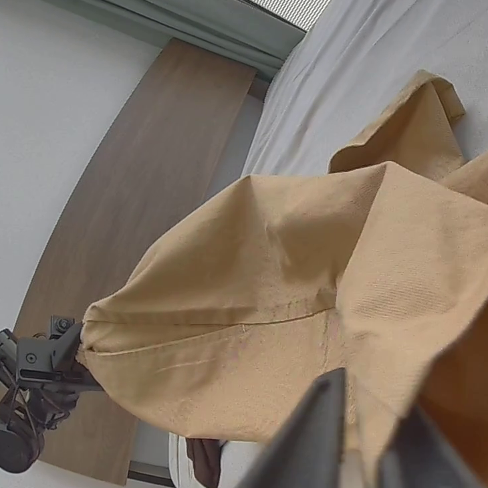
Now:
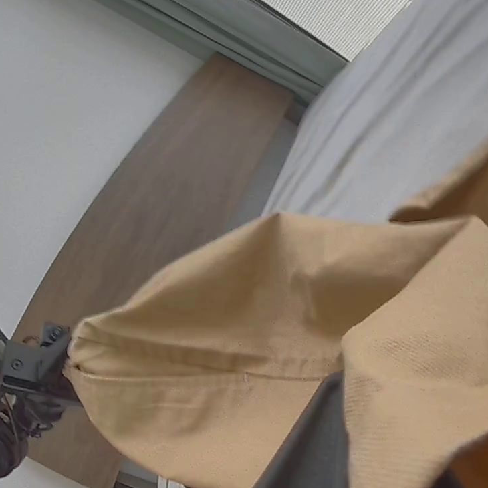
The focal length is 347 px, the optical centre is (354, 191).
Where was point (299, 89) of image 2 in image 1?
[260, 65]
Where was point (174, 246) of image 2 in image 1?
[154, 233]
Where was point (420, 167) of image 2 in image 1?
[370, 118]
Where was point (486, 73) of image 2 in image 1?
[425, 22]
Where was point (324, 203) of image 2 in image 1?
[290, 168]
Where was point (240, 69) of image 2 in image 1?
[201, 51]
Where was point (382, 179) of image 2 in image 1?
[339, 136]
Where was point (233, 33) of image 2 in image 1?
[189, 16]
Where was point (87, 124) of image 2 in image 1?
[55, 124]
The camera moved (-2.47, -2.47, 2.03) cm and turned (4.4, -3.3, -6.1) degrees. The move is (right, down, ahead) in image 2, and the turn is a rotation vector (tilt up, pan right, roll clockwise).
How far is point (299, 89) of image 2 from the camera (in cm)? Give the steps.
In image 1: (260, 65)
Lens distortion: too large to triangulate
Depth ≈ 141.1 cm
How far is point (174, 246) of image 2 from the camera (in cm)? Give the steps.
In image 1: (154, 233)
Lens distortion: too large to triangulate
Depth ≈ 95.7 cm
